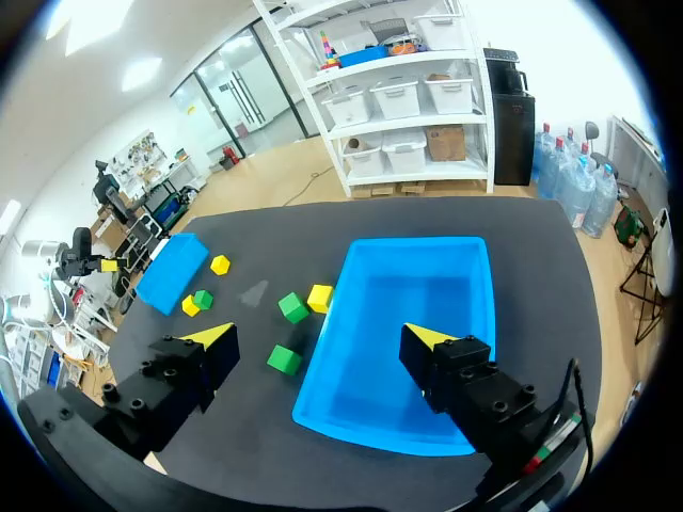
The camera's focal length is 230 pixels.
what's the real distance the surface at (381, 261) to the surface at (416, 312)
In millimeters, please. Approximately 82mm.
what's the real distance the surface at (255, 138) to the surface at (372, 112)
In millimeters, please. Approximately 3028mm.
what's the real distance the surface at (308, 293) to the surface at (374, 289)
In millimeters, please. Approximately 108mm.
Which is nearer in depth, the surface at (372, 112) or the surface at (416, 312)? The surface at (416, 312).
